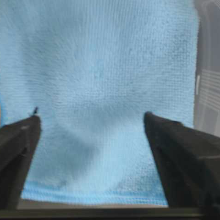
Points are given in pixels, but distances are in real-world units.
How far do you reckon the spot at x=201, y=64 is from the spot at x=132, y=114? Approximately 6.8 centimetres
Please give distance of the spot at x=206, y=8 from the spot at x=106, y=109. Approximately 10.2 centimetres
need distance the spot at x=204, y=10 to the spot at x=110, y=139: Approximately 11.6 centimetres
